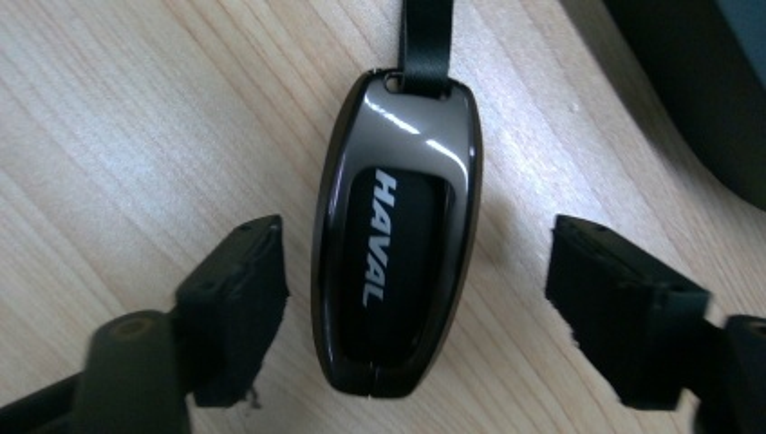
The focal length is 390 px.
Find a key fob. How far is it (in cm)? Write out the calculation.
Position in the image: (398, 207)
Edges: (371, 394), (413, 97)
Size in pixels = sqrt((413 - 371)^2 + (394 - 97)^2) = 300 px
Actual size: about 7.9 cm
Depth = focal length * actual size / size in pixels = 390 * 7.9 / 300 = 10.3 cm
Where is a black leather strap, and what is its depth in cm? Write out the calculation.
Position in the image: (418, 60)
Edges: (399, 46), (448, 49)
Size in pixels = sqrt((448 - 399)^2 + (49 - 46)^2) = 49 px
Actual size: about 1.2 cm
Depth = focal length * actual size / size in pixels = 390 * 1.2 / 49 = 9.6 cm
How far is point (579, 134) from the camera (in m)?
0.115
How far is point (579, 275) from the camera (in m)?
0.081
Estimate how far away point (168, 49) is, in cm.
11.0
